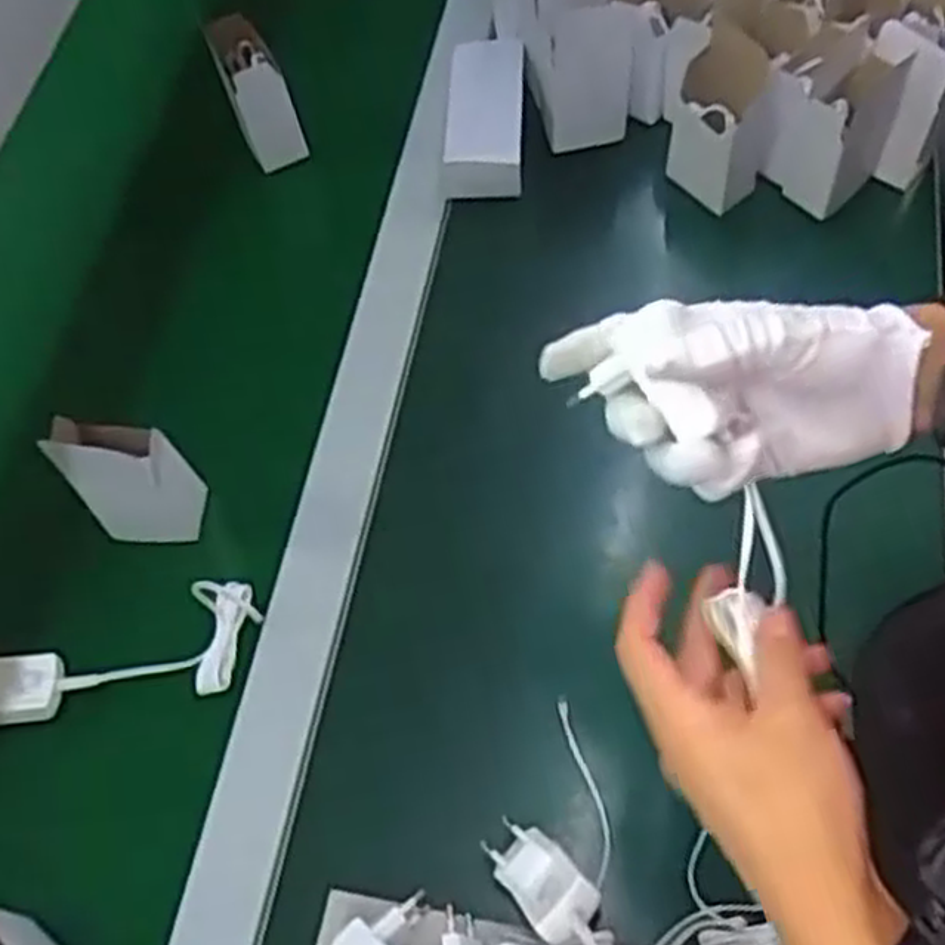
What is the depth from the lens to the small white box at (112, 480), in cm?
73.1
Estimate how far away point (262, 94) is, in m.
0.892
